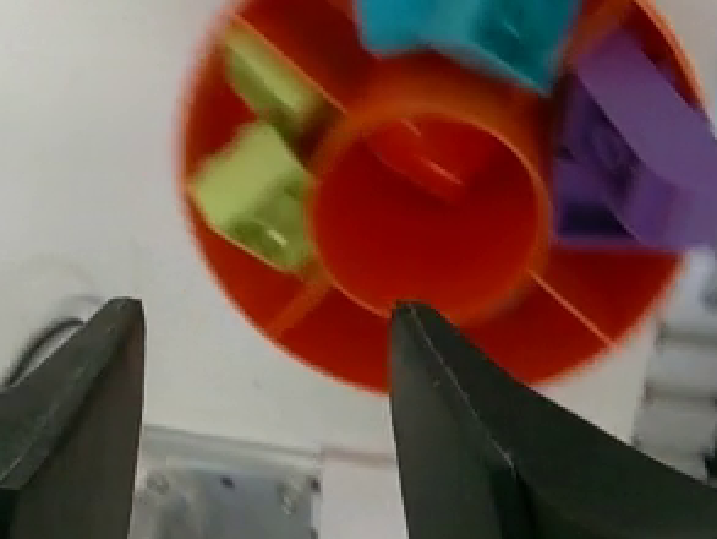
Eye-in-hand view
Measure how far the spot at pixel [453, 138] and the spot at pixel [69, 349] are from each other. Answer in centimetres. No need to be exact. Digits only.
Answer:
22
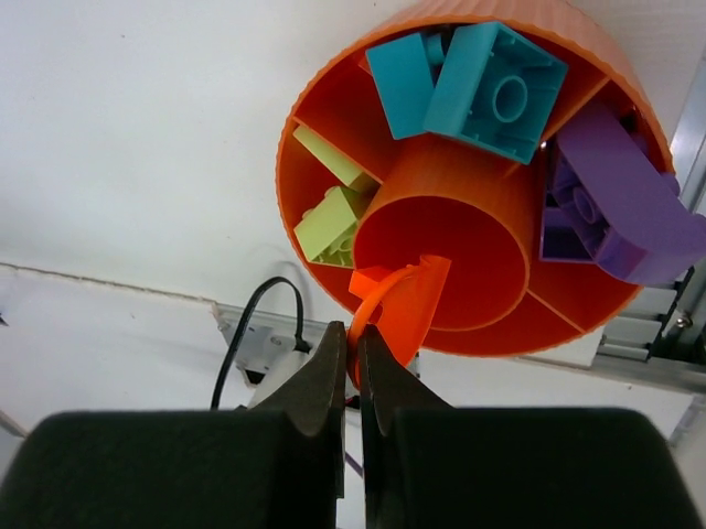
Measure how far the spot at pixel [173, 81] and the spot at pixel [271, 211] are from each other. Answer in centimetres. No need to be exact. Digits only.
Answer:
10
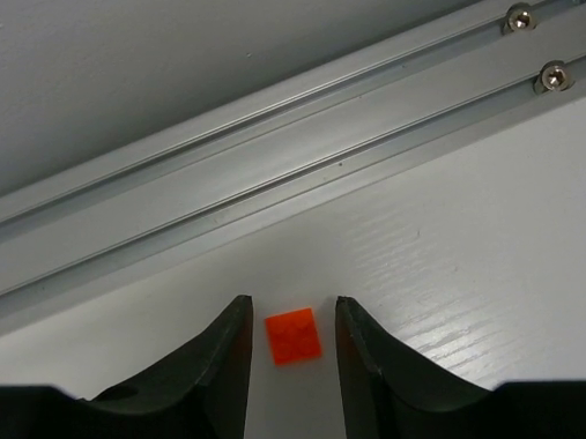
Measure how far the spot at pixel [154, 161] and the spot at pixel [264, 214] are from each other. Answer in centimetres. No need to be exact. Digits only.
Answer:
5
